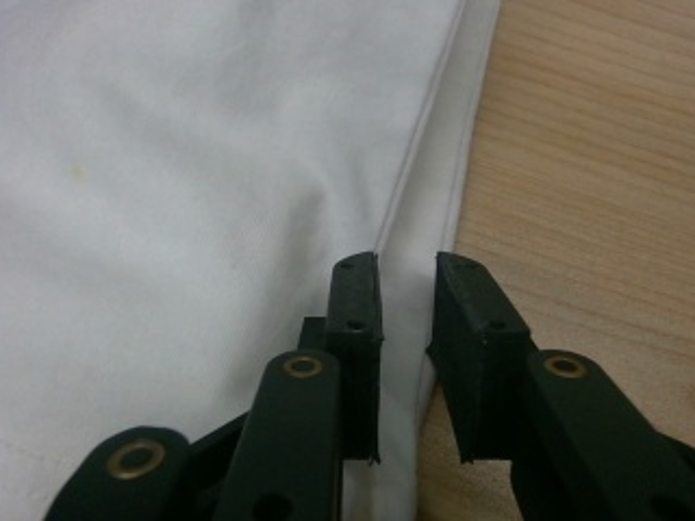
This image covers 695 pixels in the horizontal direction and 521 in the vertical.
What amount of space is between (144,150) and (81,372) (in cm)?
5.3

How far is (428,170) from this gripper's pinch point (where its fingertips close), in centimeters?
2.9

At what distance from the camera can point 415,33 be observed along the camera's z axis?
13.4 centimetres

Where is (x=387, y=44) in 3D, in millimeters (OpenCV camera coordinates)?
(11, -61, 132)

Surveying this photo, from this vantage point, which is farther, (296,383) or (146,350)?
(146,350)

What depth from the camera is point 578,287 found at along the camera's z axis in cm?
11.7

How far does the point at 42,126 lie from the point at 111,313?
5.7 centimetres

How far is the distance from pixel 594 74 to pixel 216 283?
4.92 inches

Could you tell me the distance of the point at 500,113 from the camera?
0.444 feet

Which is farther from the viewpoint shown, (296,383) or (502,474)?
(502,474)

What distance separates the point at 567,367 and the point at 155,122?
107mm

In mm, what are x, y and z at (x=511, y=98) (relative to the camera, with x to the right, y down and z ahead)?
(48, -48, 137)

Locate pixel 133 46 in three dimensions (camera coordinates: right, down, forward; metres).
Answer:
(-0.064, -0.064, 0.142)

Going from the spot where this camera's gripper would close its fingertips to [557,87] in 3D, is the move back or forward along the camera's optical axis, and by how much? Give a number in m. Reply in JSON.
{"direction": "forward", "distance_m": 0.026}

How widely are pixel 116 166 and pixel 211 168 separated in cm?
2.3

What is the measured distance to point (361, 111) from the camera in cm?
12.1

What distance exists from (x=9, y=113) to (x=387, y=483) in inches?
5.20

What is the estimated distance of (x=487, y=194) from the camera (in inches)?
5.00

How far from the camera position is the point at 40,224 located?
10.8 cm

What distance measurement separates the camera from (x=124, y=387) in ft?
0.308

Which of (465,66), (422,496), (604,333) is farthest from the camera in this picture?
(465,66)

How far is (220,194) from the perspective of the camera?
0.108 metres

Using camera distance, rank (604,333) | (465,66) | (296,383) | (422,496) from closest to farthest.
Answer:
1. (296,383)
2. (422,496)
3. (604,333)
4. (465,66)

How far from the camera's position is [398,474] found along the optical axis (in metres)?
0.086

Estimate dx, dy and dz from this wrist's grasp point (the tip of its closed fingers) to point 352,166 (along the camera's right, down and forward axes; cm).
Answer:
(-1.1, -2.9, 0.0)

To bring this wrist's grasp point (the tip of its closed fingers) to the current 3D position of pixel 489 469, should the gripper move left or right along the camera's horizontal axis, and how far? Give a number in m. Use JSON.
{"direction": "right", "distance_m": 0.019}
